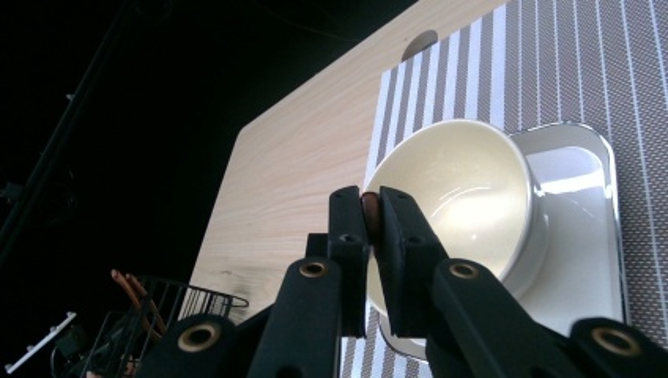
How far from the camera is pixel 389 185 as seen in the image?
0.246m

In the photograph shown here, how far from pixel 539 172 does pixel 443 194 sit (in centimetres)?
6.2

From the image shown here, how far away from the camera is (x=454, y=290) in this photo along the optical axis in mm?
63

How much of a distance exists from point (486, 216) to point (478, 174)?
0.030 m

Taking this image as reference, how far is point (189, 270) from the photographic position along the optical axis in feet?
4.032

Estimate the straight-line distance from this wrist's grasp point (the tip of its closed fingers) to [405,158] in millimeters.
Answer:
135

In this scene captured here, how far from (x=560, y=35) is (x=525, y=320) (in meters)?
0.271

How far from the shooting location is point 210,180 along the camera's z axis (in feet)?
4.265

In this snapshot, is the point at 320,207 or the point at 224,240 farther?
the point at 224,240

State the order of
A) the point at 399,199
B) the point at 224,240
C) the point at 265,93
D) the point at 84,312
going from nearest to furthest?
the point at 399,199 < the point at 224,240 < the point at 84,312 < the point at 265,93

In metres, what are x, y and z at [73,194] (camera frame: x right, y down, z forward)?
(-0.808, 0.018, 1.056)

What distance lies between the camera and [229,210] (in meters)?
0.677

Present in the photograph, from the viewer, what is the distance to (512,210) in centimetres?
21.8

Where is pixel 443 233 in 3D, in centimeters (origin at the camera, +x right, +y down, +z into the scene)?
(8.1, 3.3, 25.1)

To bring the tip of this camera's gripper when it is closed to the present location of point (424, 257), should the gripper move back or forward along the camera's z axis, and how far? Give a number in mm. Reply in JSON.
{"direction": "back", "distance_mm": 37}

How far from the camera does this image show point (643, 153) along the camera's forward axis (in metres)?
0.184

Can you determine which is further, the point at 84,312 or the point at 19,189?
the point at 84,312

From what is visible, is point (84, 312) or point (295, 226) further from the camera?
point (84, 312)

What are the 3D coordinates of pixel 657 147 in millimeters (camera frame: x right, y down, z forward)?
(171, -22, 180)

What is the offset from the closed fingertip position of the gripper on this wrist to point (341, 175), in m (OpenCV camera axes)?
(0.000, -0.022, 0.297)

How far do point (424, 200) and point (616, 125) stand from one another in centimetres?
12.1

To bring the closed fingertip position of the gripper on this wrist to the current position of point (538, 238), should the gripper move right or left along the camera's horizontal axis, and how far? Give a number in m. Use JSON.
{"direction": "right", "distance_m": 0.091}

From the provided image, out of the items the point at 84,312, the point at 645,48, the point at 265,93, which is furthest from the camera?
the point at 265,93

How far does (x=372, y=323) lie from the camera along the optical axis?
289 millimetres

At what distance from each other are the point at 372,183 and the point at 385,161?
1.8 centimetres

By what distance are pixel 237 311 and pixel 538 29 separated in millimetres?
480

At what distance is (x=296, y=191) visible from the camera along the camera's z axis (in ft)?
1.583
